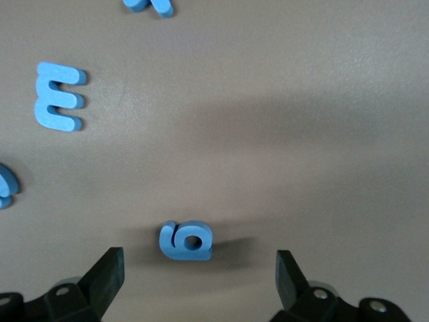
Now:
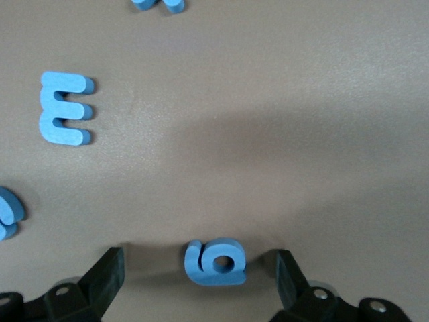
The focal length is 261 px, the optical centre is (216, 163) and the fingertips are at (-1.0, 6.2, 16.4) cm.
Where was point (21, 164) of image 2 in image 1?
[16, 144]
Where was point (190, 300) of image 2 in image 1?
[162, 270]
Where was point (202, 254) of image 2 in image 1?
[175, 233]
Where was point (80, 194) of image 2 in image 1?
[69, 174]
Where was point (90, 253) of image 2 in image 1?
[77, 226]
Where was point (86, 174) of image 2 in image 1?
[76, 157]
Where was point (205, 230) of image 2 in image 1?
[179, 213]
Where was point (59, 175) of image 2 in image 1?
[51, 156]
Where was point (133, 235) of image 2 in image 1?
[116, 213]
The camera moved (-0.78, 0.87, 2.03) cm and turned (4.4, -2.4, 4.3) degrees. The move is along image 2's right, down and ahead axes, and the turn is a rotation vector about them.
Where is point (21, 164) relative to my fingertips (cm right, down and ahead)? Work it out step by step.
In image 1: (16, 144)
Lens distortion: small, but the parallax is too slight for a reliable depth
Depth: about 14.6 cm
Right of the camera: about -11.1 cm
Down from the camera: about 0.0 cm
From the fingertips = (right, down, depth) - fingertips = (-11.1, 0.0, 14.6) - (-1.0, 6.2, 16.4) = (-10.1, -6.2, -1.8) cm
Is that point where the fingertips would close? no
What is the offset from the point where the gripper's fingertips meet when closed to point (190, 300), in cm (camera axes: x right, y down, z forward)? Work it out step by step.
In image 1: (162, 270)
Lens distortion: small
With the camera's turn undone = (162, 270) rotated by (-4.4, 2.4, -4.3) degrees = (181, 297)
Parallax in x = 181 - 190 = -9 px, too small to triangulate
Depth: about 15.1 cm
Right of the camera = (x - centre x) * depth / focal length = (190 - 216) * 15.1 / 261 = -1.5 cm
Down from the camera = (y - centre y) * depth / focal length = (300 - 163) * 15.1 / 261 = 7.9 cm
From the fingertips = (right, down, depth) - fingertips = (-1.5, 7.9, 15.1) - (-1.0, 6.2, 16.4) = (-0.5, 1.7, -1.3) cm
Is that point where the fingertips would close? maybe
